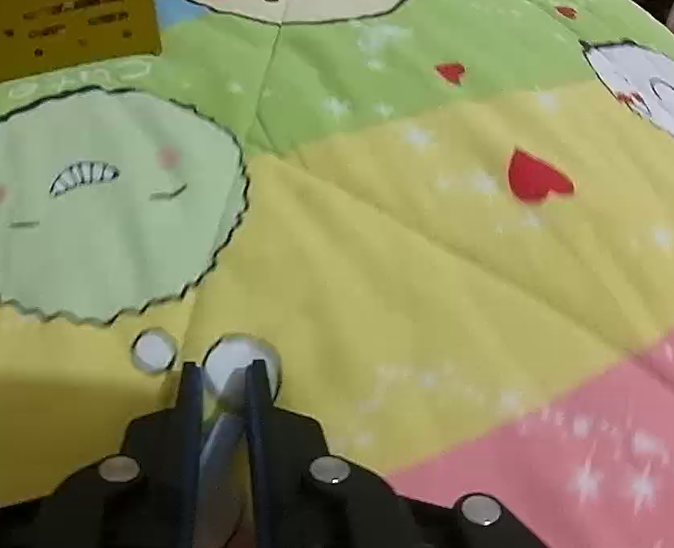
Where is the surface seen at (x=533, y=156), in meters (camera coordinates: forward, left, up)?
(0.180, -0.079, 0.044)

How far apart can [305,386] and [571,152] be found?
14.4 cm

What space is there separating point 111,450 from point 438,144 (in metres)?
0.149

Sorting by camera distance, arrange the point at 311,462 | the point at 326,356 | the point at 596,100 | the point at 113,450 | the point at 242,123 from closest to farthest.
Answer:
1. the point at 311,462
2. the point at 113,450
3. the point at 326,356
4. the point at 242,123
5. the point at 596,100

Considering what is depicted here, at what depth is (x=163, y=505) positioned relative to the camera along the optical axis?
7.3cm

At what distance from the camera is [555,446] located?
124 millimetres

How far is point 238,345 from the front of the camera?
13.1 centimetres

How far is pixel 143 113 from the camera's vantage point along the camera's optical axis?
17.7cm

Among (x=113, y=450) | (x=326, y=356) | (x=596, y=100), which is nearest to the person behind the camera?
(x=113, y=450)

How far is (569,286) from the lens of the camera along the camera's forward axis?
0.498 ft

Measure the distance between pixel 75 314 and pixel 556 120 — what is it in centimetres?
20.0

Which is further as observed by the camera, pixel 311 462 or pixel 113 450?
pixel 113 450

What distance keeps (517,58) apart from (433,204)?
0.115 meters

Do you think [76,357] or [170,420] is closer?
[170,420]

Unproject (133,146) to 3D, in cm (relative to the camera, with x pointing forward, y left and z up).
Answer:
(16.6, 7.3, 4.7)

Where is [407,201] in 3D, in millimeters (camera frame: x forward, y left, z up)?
(164, -24, 24)

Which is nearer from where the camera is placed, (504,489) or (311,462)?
(311,462)

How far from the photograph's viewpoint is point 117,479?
0.236 ft

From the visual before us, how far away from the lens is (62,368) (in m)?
0.119

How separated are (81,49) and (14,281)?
0.131 m

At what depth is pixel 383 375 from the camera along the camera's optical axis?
13.0cm

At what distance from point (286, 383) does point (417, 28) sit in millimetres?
188

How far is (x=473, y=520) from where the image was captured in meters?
0.073
